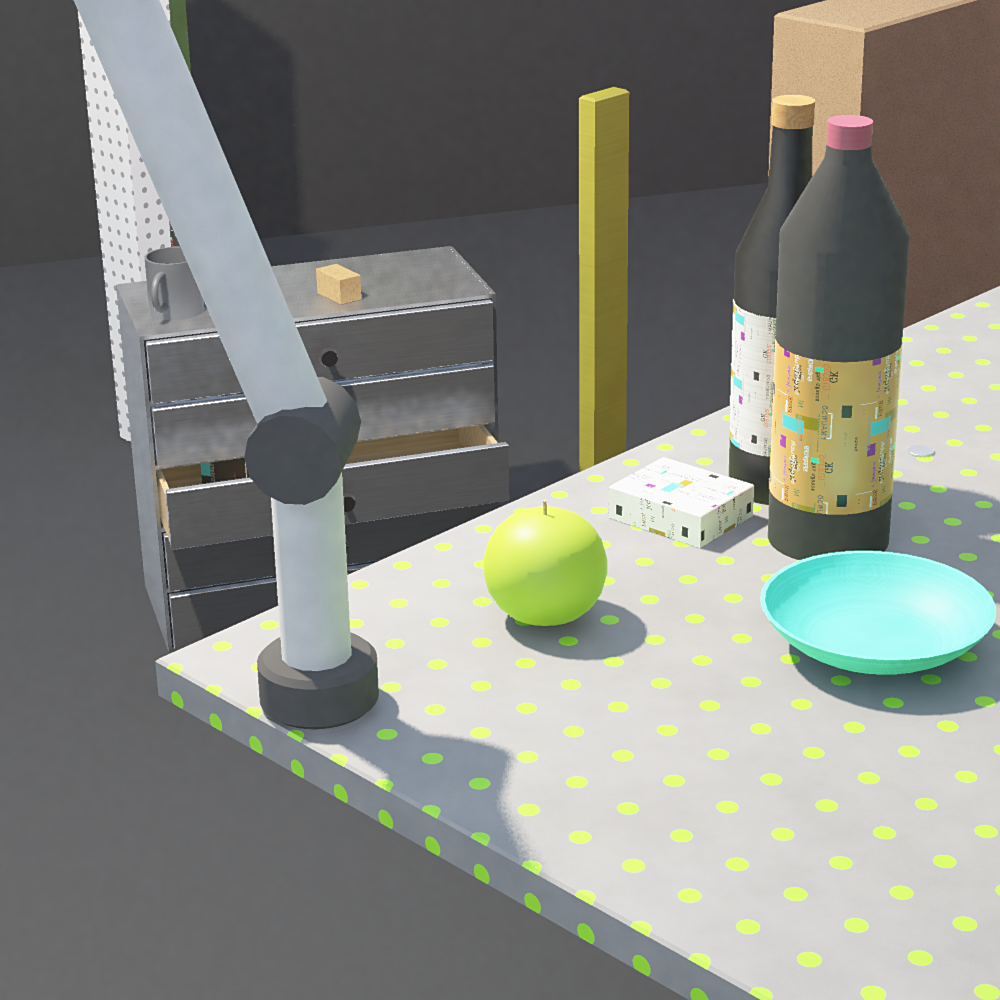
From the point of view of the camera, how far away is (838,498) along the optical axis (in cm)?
151.6

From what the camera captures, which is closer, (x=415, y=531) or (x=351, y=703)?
(x=351, y=703)

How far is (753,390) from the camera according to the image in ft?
5.25

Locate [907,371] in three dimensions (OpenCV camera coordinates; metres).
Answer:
(0.353, -0.111, 1.870)

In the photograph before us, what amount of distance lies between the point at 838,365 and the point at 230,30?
138.10 inches

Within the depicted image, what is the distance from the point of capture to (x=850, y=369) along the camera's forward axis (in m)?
1.48

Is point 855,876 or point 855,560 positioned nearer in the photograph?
point 855,876

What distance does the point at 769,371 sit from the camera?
158.6cm

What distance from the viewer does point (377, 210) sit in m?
5.02

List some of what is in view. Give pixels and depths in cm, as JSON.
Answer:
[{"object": "coin", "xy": [920, 451], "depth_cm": 171.1}, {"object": "bowl", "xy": [877, 611], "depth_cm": 146.6}]

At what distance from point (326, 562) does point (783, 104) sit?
1.603ft

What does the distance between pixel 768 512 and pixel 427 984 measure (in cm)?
106.0

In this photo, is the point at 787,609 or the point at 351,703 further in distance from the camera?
the point at 787,609

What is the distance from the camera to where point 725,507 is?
1578mm

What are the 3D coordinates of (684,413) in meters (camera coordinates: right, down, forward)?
(0.341, -0.160, 3.992)

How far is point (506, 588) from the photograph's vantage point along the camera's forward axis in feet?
4.69

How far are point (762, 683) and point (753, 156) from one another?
157.76 inches

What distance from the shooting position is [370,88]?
490.0 cm
